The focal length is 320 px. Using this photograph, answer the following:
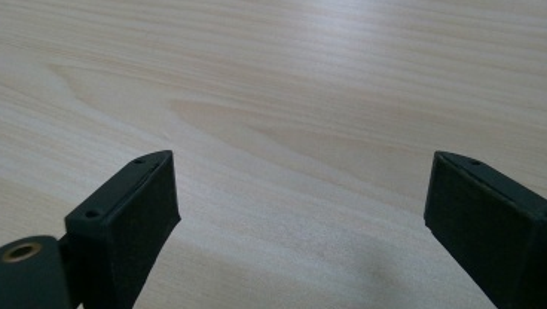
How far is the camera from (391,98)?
0.547 ft

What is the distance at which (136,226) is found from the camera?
0.239ft

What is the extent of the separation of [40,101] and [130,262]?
15.3 cm

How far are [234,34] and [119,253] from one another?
0.524 feet

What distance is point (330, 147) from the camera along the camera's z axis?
15.3 cm

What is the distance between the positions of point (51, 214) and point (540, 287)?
0.561 ft

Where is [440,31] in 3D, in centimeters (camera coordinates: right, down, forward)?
(10.0, -7.3, 19.1)

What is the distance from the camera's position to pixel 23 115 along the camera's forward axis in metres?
0.172

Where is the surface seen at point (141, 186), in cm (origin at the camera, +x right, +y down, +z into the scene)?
(-3.1, 0.8, 7.6)

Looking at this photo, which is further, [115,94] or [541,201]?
[115,94]

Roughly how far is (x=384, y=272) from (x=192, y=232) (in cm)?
7.8

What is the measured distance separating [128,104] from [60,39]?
0.262ft

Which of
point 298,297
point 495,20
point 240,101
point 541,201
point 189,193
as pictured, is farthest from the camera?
point 495,20

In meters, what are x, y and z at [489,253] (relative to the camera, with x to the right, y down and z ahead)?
(0.050, 0.023, 0.075)

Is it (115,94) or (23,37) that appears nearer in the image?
(115,94)

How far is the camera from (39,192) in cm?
14.8

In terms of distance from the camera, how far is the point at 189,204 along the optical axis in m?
0.142

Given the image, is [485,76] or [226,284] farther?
[485,76]

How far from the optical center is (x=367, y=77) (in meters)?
0.174

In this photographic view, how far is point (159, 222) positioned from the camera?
0.087 metres

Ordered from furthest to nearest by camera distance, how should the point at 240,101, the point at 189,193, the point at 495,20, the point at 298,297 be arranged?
1. the point at 495,20
2. the point at 240,101
3. the point at 189,193
4. the point at 298,297

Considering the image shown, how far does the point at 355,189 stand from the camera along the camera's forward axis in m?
0.143

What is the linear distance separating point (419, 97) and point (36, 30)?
0.787 ft
